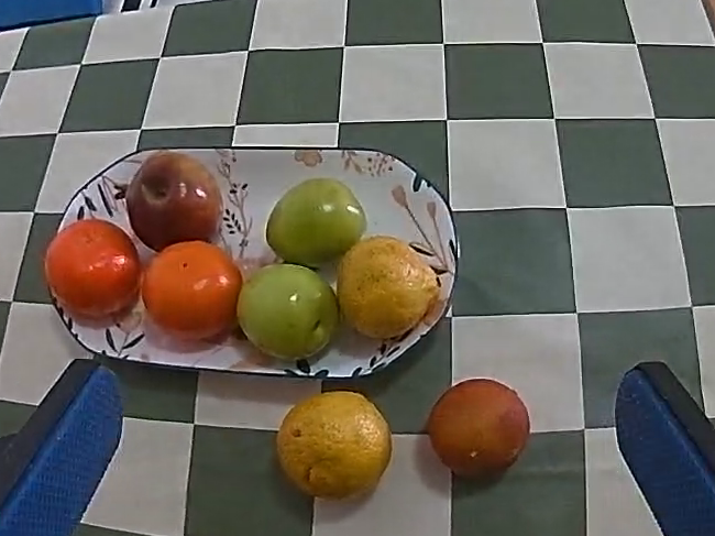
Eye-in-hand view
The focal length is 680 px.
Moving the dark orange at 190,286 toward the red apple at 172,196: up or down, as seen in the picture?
up
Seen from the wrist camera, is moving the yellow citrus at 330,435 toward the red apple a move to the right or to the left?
left
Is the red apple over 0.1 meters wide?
no
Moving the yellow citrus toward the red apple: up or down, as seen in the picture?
up
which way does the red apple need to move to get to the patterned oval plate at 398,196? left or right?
right
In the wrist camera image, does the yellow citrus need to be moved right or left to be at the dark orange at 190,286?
left
